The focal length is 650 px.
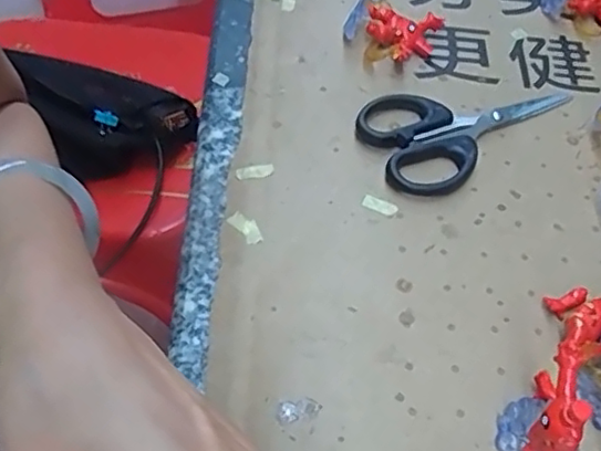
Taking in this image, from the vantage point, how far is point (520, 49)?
1.329 feet

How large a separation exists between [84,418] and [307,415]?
0.101 m

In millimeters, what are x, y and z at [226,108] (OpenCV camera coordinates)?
(-40, -63, 369)

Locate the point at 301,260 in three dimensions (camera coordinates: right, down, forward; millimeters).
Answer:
(1, 17, 303)

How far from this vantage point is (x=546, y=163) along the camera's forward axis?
347 millimetres

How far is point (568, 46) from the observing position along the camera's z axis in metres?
0.409

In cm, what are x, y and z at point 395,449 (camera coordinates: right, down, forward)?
(3.7, 8.8, 24.8)

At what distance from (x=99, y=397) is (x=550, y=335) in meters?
0.197

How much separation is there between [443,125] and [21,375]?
24.9 cm

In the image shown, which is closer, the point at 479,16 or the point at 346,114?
the point at 346,114

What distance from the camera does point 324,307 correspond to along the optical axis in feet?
0.939

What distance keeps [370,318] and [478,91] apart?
168 mm

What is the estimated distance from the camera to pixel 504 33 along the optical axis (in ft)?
1.362

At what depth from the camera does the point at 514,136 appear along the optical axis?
0.357m

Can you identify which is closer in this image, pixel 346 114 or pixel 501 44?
pixel 346 114

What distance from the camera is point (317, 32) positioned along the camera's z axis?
404 mm

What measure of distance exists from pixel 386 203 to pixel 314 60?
11.1 centimetres

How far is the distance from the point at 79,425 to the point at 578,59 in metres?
0.359

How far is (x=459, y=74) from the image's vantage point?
388 mm

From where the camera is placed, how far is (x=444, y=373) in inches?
10.60

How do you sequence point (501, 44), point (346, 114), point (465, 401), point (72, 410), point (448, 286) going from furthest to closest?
point (501, 44) → point (346, 114) → point (448, 286) → point (465, 401) → point (72, 410)

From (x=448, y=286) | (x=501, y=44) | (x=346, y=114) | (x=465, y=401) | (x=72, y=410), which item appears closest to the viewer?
(x=72, y=410)

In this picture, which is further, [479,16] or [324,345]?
[479,16]
